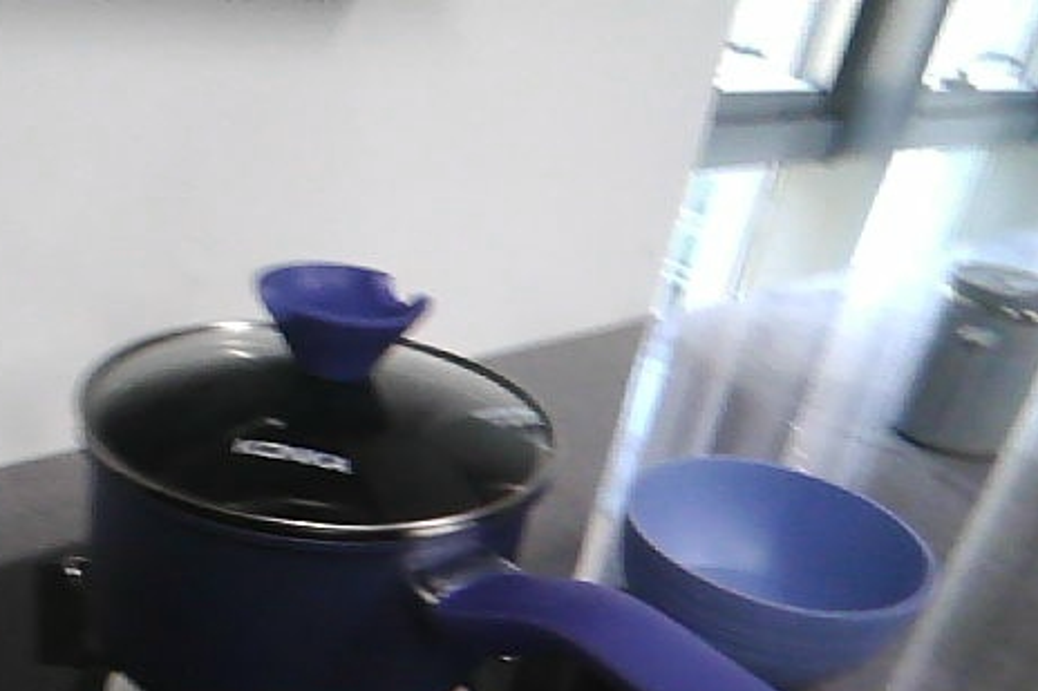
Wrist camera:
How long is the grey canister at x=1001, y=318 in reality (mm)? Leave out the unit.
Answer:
140
